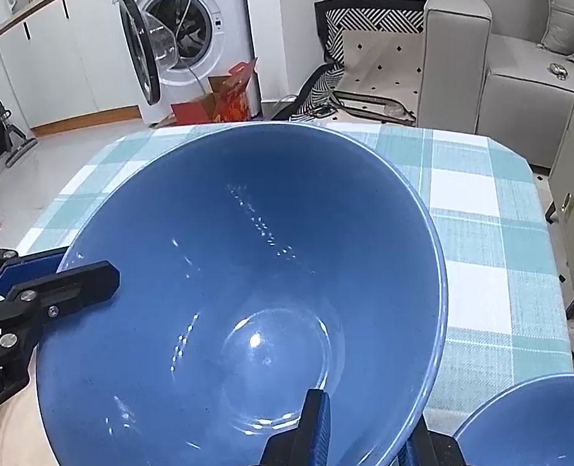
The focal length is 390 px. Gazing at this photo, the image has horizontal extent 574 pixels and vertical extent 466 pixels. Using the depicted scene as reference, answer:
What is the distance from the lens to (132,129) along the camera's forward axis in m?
1.858

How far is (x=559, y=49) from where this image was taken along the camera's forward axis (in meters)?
1.113

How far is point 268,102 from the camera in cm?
158.0

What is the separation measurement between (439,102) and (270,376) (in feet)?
3.738

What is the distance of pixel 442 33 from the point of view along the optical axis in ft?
3.060

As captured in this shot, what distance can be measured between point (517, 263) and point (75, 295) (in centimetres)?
35.5

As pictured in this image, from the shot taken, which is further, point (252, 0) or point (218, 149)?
point (252, 0)

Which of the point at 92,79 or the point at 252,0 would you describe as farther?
the point at 92,79

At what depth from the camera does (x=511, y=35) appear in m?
1.319

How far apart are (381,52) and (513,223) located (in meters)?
1.680

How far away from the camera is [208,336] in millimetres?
196

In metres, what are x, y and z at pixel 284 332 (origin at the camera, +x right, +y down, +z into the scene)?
(-0.002, 0.049, 0.187)

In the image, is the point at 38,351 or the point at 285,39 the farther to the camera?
the point at 285,39

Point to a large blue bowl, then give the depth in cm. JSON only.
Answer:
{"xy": [240, 283], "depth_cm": 20.2}

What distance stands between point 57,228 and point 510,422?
22.82 inches

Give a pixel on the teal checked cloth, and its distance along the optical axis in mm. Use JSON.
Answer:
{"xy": [493, 283], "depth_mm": 310}

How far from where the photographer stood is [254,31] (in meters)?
1.376

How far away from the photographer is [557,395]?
0.155 m

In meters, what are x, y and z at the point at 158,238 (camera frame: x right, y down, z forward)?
(-0.067, 0.001, 0.193)
